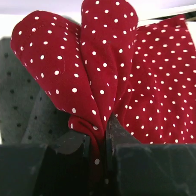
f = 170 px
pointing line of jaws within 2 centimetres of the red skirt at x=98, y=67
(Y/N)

N

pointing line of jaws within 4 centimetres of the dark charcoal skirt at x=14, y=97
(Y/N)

N

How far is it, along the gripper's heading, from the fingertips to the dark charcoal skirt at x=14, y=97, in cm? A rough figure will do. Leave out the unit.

3

